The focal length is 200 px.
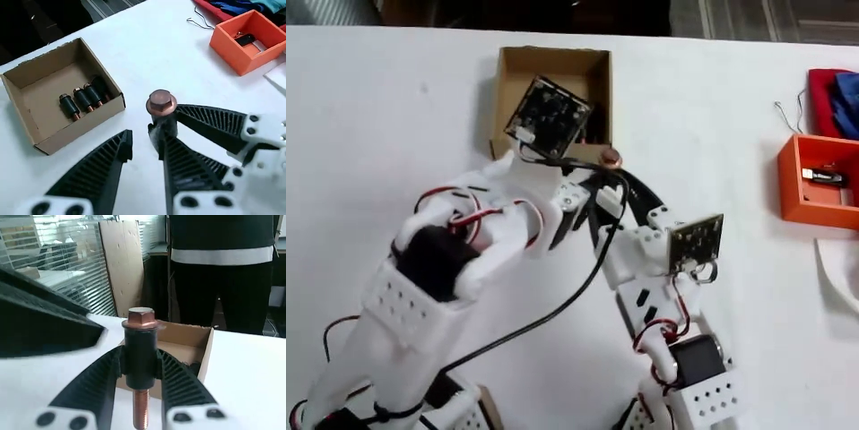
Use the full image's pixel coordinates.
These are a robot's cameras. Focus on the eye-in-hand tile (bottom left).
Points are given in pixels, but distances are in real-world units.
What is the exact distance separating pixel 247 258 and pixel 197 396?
0.632m

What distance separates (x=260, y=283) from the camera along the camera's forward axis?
653 millimetres

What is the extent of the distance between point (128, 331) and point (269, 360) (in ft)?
1.196

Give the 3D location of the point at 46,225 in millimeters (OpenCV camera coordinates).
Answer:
(-434, -420, 870)

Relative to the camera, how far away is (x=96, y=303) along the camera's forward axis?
1155 millimetres

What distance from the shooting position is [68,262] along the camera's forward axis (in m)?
0.980

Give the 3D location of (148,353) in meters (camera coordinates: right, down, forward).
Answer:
(0.001, 0.020, 0.126)

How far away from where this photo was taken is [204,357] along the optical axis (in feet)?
1.064

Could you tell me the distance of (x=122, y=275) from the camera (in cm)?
130.3

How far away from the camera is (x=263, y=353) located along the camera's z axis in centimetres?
40.4

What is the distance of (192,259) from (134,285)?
31.54 inches

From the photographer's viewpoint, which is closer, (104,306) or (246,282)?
(246,282)

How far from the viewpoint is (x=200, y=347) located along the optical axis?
41.7 centimetres

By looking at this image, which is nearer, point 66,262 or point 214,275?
point 214,275

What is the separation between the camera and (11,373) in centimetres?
41.1

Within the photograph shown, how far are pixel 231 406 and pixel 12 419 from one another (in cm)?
33.6

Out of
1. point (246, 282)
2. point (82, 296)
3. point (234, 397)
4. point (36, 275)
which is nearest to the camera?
point (234, 397)
